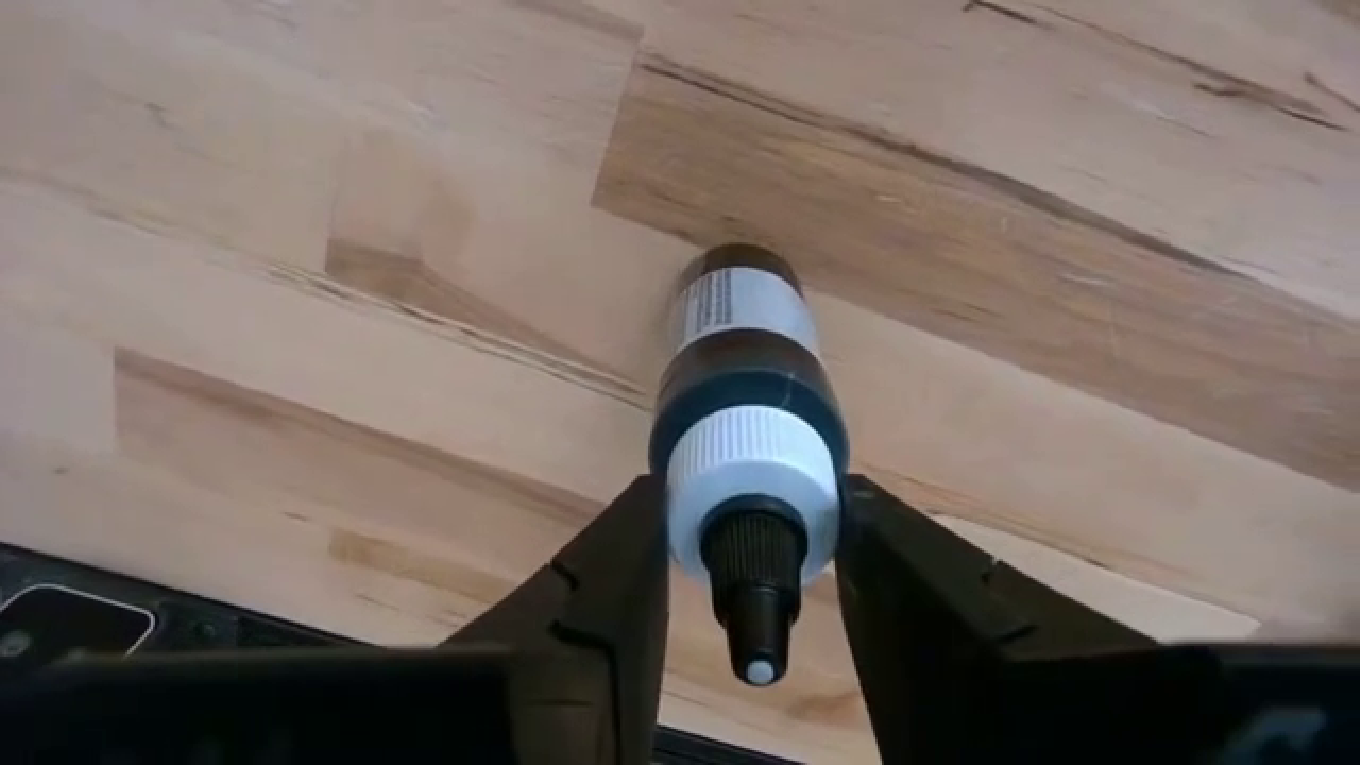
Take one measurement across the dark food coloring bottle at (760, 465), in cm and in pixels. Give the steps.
True size ≈ 3.0 cm
Edges: (651, 451), (838, 476)
Size in the image = √((838 - 651)² + (476 - 451)²) = 189 px
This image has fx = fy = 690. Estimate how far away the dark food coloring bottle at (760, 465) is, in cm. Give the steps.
Distance from the camera = focal length · true size / size in the image = 690 · 3.0 / 189 = 11.0 cm
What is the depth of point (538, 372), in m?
0.20
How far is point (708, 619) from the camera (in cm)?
24.0
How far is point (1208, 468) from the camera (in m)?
0.21
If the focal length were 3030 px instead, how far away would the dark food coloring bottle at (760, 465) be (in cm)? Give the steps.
Distance from the camera = focal length · true size / size in the image = 3030 · 3.0 / 189 = 48.1 cm
